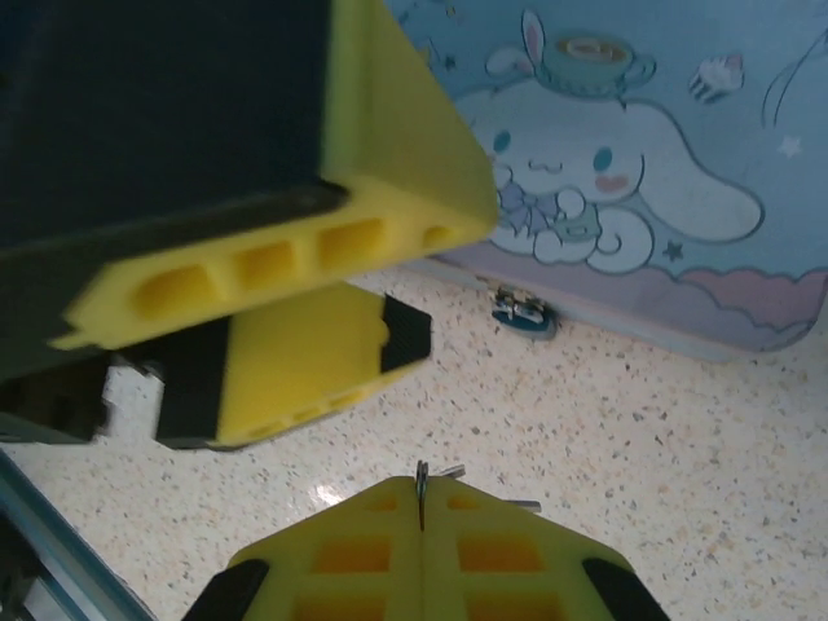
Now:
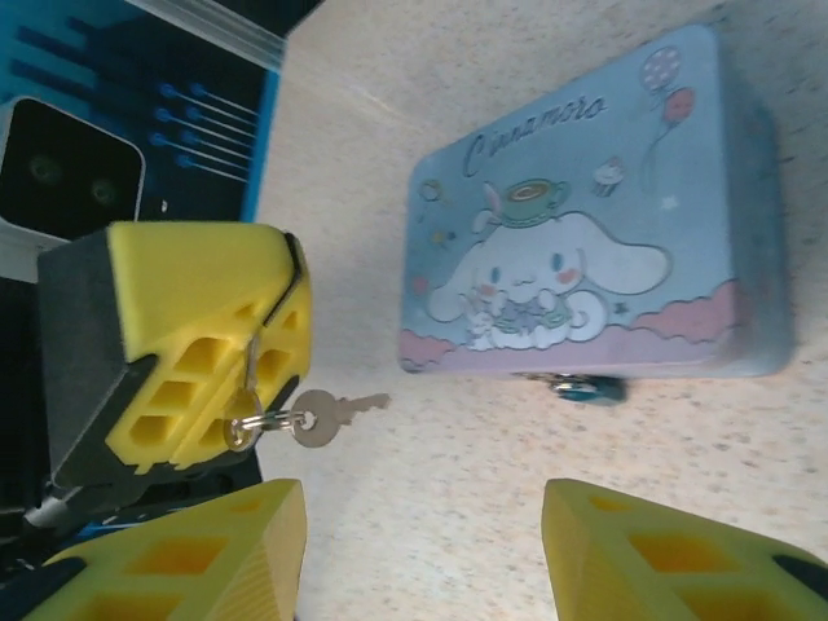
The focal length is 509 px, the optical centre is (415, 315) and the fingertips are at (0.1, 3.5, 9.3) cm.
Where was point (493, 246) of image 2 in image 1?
[512, 102]
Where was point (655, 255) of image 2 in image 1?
[745, 203]
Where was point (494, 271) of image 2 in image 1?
[502, 136]
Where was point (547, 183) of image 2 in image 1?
[627, 49]
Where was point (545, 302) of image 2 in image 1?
[567, 204]
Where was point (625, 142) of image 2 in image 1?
[759, 42]
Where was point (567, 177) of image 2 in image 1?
[659, 53]
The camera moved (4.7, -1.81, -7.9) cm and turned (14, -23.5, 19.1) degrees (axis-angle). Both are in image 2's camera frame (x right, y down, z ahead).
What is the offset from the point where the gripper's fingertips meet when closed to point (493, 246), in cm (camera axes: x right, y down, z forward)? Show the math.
In image 1: (512, 102)
Lens distortion: small
With the camera's turn undone = (512, 102) rotated by (-14, 23.5, -19.1) degrees = (673, 160)
Parallax in x = 673 - 493 = 180 px
Pixels from centre = 673 - 415 = 258 px
Depth = (focal length * move right - pixels from centre * move ahead) / parallax = (509 * 4.7 - 258 * (-7.9)) / 180 = (2392.3 - (-2038.2)) / 180 = 4430.5 / 180 = 24.6 cm
Right of the camera = (x - centre x) * depth / focal length = (493 - 415) * 24.6 / 509 = 3.8 cm
Down from the camera = (y - centre y) * depth / focal length = (246 - 315) * 24.6 / 509 = -3.3 cm
From the fingertips = (right, down, depth) - fingertips = (3.8, -3.3, 24.6) - (0.1, 3.5, 9.3) = (3.7, -6.8, 15.3) cm
Is that point where the fingertips would close? no
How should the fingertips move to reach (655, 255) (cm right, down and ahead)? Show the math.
In image 1: (745, 203)
Lens distortion: small
With the camera's turn undone = (745, 203) rotated by (-14, 23.5, -19.1) degrees = (1063, 124)
Parallax in x = 1063 - 655 = 408 px
Pixels from centre = 1063 - 415 = 648 px
Depth = (focal length * move right - pixels from centre * move ahead) / parallax = (509 * 4.7 - 648 * (-7.9)) / 408 = (2392.3 - (-5119.2)) / 408 = 7511.5 / 408 = 18.4 cm
Right of the camera = (x - centre x) * depth / focal length = (655 - 415) * 18.4 / 509 = 8.7 cm
Down from the camera = (y - centre y) * depth / focal length = (255 - 315) * 18.4 / 509 = -2.2 cm
From the fingertips = (right, down, depth) - fingertips = (8.7, -2.2, 18.4) - (0.1, 3.5, 9.3) = (8.6, -5.7, 9.1) cm
Is that point where the fingertips would close? no
